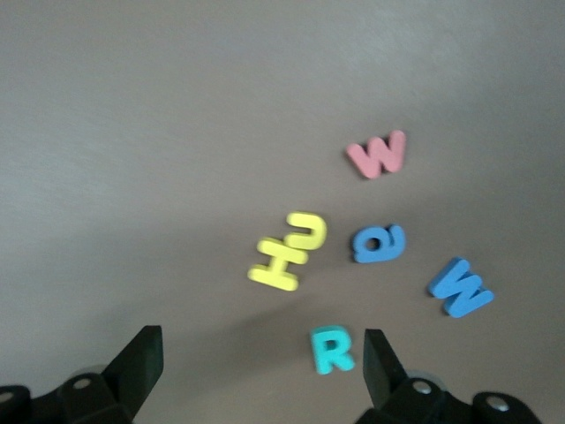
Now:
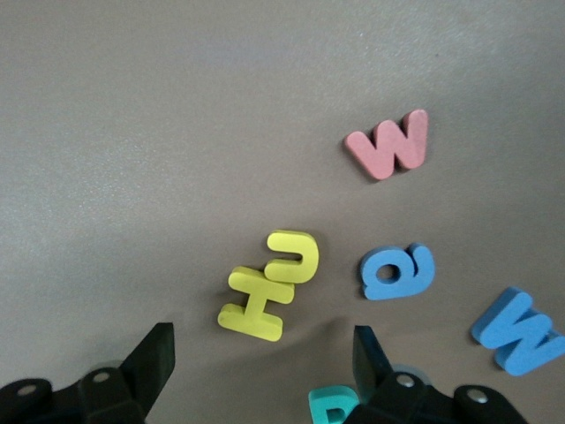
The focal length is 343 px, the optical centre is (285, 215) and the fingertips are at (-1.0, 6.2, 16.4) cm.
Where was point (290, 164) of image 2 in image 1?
[305, 164]
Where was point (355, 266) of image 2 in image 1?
[349, 239]
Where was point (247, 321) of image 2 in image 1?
[271, 276]
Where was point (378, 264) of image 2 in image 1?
[365, 237]
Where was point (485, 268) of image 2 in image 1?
[440, 243]
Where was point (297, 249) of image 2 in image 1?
[309, 225]
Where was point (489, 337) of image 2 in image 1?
[439, 291]
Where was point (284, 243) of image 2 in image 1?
[299, 220]
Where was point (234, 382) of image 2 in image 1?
[258, 321]
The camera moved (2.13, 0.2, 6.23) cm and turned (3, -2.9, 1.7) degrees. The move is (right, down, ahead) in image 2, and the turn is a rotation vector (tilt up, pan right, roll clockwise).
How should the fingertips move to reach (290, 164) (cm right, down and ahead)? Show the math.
Same point in image 1: (305, 164)
Lens distortion: small
Without the rotation = (305, 164) rotated by (-3, 2.9, -1.7) degrees = (321, 181)
Shift in x = 321 - 290 = 31 px
Pixels from centre = 321 - 285 = 36 px
Depth = (focal length * move right - pixels from centre * move ahead) / shift = (343 * 2.13 - 36 * 6.23) / 31 = (730.59 - 224.28) / 31 = 506.31 / 31 = 16.3 cm
Right of the camera = (x - centre x) * depth / focal length = (290 - 285) * 16.3 / 343 = 0.2 cm
Down from the camera = (y - centre y) * depth / focal length = (164 - 215) * 16.3 / 343 = -2.4 cm
From the fingertips = (right, down, depth) - fingertips = (0.2, -2.4, 16.3) - (-1.0, 6.2, 16.4) = (1.2, -8.6, -0.1) cm
Is that point where the fingertips would close? no
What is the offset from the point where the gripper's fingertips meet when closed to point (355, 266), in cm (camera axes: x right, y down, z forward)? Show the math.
Same point in image 1: (349, 239)
Lens distortion: small
Without the rotation = (349, 239) rotated by (-3, 2.9, -1.7) degrees = (368, 255)
Shift in x = 368 - 355 = 13 px
Pixels from centre = 368 - 285 = 83 px
Depth = (focal length * move right - pixels from centre * move ahead) / shift = (343 * 2.13 - 83 * 6.23) / 13 = (730.59 - 517.09) / 13 = 213.5 / 13 = 16.4 cm
Right of the camera = (x - centre x) * depth / focal length = (355 - 285) * 16.4 / 343 = 3.3 cm
Down from the camera = (y - centre y) * depth / focal length = (266 - 215) * 16.4 / 343 = 2.4 cm
From the fingertips = (right, down, depth) - fingertips = (3.3, 2.4, 16.4) - (-1.0, 6.2, 16.4) = (4.3, -3.8, 0.0) cm
Is that point where the fingertips would close? no
